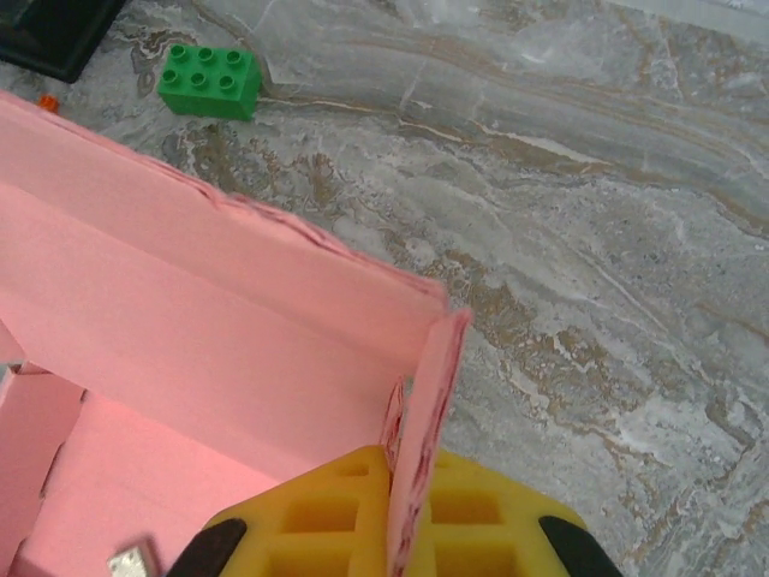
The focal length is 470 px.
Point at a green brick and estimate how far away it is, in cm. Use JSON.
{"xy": [207, 81], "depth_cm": 25.2}
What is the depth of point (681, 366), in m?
0.225
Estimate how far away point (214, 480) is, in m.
0.210
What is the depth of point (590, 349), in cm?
22.8
